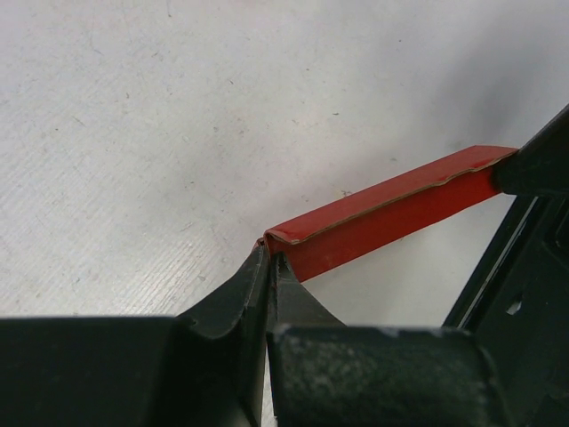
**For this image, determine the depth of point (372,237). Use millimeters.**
Around 179 mm.

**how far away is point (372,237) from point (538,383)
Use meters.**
Around 0.175 m.

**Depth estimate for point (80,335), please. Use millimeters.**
Around 33 mm.

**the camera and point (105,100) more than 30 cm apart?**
No.

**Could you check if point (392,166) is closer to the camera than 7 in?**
No.

